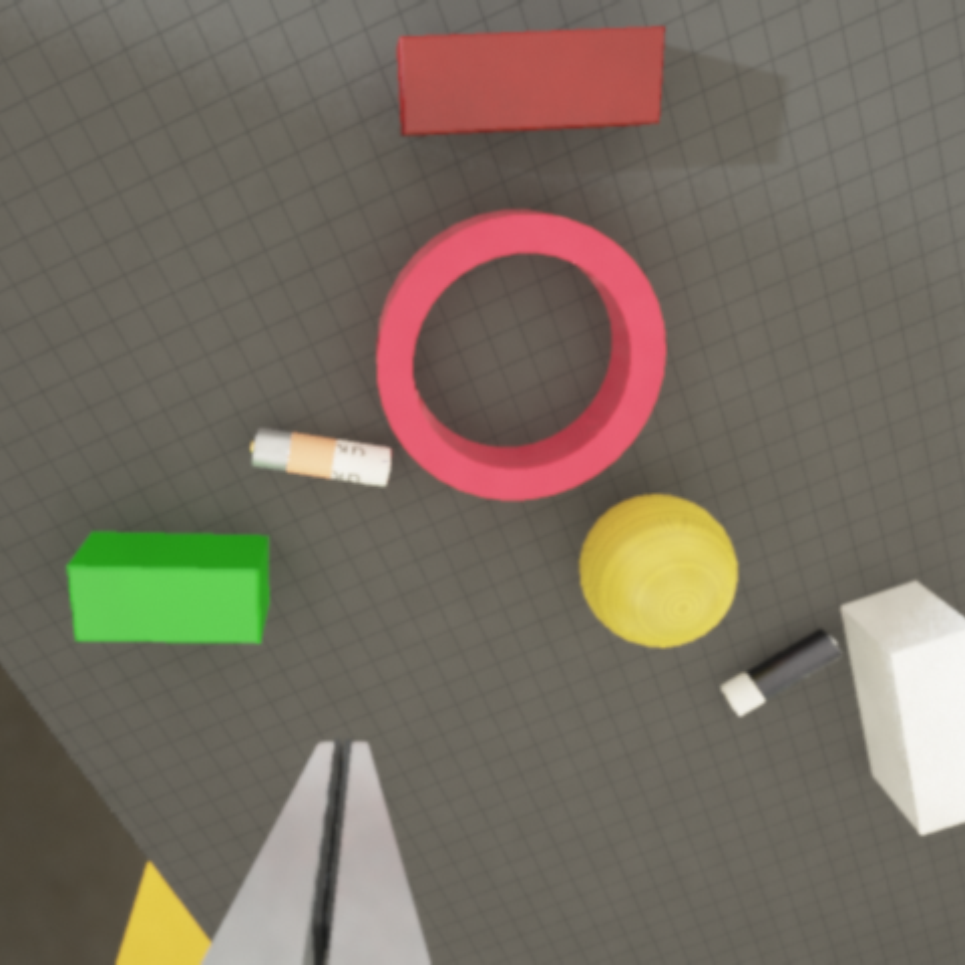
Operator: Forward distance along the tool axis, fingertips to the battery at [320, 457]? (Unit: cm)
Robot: roughly 16.2 centimetres
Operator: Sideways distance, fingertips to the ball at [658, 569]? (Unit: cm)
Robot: right 9.7 centimetres
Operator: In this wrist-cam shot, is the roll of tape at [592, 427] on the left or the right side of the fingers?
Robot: right
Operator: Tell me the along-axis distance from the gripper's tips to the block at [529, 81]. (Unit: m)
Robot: roughly 0.155 metres
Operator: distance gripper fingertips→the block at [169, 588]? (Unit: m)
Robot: roughly 0.167 metres
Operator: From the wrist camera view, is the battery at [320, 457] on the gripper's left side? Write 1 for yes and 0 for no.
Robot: 1
